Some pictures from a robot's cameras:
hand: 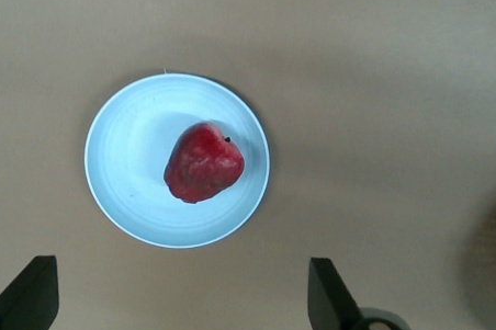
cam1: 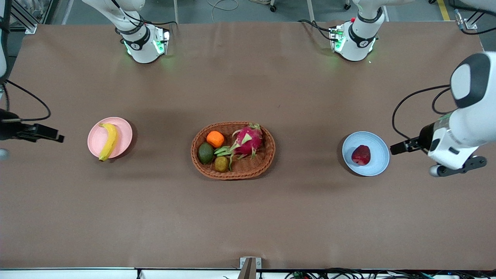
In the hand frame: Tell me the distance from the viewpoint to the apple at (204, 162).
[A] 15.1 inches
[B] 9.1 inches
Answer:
[A]
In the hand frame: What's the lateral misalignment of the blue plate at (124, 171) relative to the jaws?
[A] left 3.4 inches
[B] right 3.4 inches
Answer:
[A]
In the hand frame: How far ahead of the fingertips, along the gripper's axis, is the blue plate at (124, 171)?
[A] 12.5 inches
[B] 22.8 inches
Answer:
[A]
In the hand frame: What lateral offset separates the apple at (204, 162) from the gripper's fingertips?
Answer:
right 0.2 inches
